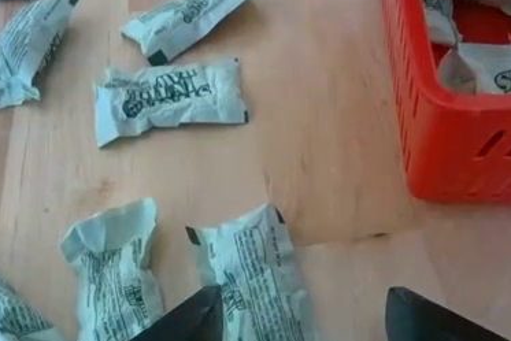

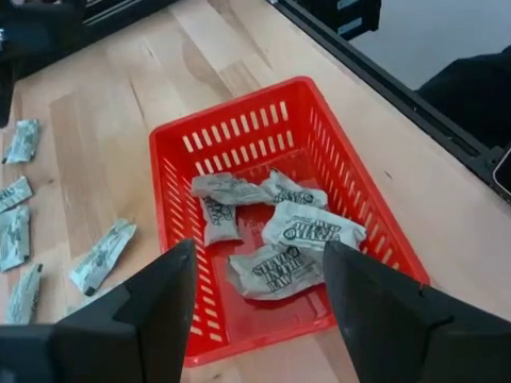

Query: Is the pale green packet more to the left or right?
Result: left
